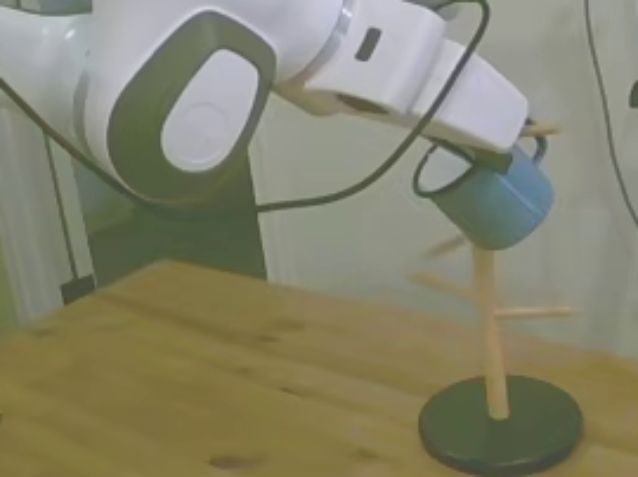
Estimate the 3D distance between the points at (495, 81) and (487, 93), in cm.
0.8
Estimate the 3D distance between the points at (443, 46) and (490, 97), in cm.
4.1
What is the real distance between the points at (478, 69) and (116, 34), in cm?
20.6
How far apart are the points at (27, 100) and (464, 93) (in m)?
0.268
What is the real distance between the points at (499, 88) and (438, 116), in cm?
4.4
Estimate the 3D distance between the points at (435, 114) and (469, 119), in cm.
2.1
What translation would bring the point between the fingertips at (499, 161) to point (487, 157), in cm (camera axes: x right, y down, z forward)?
-1.4, -0.4, -2.7
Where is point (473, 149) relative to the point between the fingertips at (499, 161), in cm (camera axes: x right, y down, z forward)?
-2.7, -0.9, -4.1
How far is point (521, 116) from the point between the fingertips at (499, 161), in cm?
14.6
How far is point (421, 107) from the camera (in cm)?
53.2
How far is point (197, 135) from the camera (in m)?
0.498
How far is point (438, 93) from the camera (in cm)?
53.1
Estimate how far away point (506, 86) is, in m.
0.546
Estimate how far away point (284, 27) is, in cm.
52.5
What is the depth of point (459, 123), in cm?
53.5
